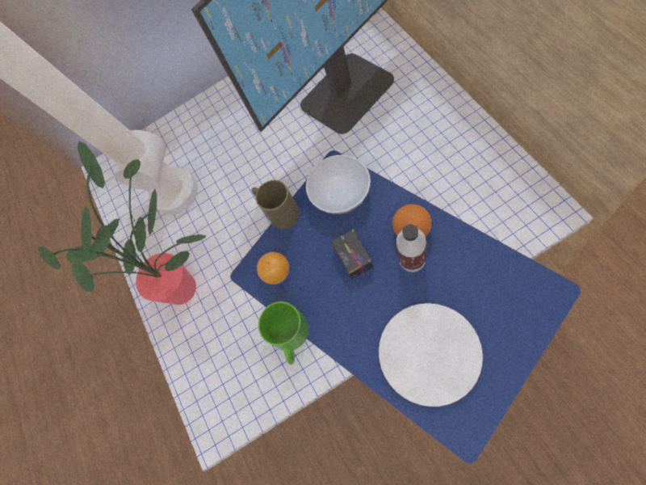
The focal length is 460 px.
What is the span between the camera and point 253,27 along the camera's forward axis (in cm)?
84.2

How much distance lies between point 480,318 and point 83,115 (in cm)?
87.8

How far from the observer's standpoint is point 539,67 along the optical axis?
90.2 cm

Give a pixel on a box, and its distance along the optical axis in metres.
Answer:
(352,254), 0.996 metres

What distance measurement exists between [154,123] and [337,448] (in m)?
1.187

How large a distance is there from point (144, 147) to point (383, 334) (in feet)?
2.187

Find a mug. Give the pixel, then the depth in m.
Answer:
(273, 199), 1.103 m

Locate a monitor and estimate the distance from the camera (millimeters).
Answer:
(293, 53), 964 millimeters

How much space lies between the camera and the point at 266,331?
3.220 feet

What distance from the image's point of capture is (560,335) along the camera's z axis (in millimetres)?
1526

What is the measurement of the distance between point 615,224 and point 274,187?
4.221ft

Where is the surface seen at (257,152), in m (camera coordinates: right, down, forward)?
(-0.174, -0.238, 1.204)

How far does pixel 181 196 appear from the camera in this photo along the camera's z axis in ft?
3.802

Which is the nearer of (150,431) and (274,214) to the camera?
(274,214)

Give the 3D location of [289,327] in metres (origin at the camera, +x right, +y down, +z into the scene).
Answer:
(-0.074, 0.188, 1.005)

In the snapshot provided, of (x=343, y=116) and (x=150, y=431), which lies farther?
(x=150, y=431)

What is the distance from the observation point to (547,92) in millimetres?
923

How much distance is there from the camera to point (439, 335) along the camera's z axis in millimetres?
935

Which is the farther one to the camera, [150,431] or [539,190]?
[150,431]

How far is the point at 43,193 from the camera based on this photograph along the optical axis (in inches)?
87.70
